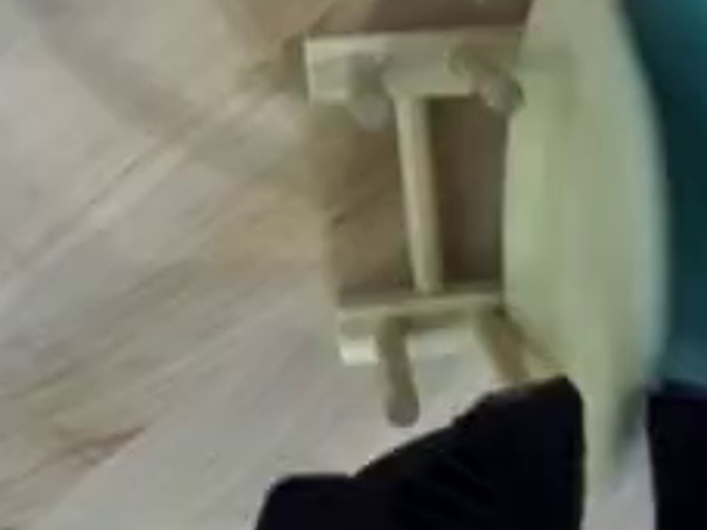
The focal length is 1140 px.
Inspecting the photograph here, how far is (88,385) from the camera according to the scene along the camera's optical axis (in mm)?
315

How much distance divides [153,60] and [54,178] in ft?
0.124

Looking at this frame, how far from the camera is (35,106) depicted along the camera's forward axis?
29.4 cm

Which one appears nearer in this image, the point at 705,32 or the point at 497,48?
the point at 705,32

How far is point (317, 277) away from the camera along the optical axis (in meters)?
0.307

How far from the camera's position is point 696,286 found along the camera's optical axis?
22.0cm

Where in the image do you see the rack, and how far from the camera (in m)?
[413, 203], 0.293 m

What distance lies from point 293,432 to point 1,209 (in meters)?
0.091

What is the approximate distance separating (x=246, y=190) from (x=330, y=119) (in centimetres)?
2.8

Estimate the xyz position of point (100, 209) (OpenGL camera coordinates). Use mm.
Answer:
(-60, 13, -301)

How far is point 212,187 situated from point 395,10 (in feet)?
0.209

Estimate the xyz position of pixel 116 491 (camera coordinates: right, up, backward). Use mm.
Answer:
(-62, -61, -323)

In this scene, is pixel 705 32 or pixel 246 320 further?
pixel 246 320

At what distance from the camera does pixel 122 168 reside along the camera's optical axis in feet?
0.980

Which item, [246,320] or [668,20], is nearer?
[668,20]

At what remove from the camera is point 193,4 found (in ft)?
0.944

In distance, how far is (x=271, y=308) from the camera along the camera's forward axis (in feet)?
1.015

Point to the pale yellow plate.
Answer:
(587, 249)

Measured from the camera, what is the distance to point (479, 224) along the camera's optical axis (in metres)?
0.301
